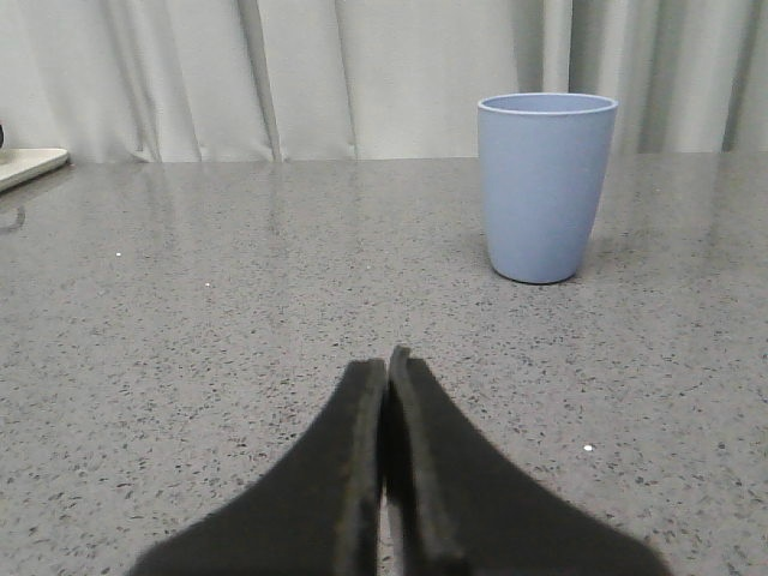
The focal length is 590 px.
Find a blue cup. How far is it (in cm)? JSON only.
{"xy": [546, 185], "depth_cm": 32.7}
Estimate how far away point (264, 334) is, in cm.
31.7
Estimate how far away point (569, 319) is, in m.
0.321
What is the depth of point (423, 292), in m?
0.359
